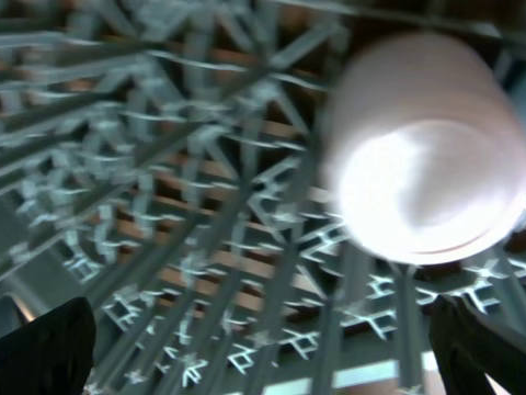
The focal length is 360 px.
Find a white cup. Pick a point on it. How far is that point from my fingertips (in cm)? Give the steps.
Where the fingertips would meet: at (253, 326), depth ≈ 9.5 cm
White cup: at (429, 164), depth ≈ 10.7 cm
Forward = object depth - fingertip depth = 10.7 - 9.5 = 1.2 cm
Right of the fingertips ≈ 5.3 cm
Down from the fingertips ≈ -4.4 cm
Distance = sqrt(forward^2 + right^2 + down^2) = sqrt(1.2^2 + 5.3^2 + (-4.4)^2) = 7.0 cm
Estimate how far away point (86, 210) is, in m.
0.199
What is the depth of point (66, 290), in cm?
32.0
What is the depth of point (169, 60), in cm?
21.6
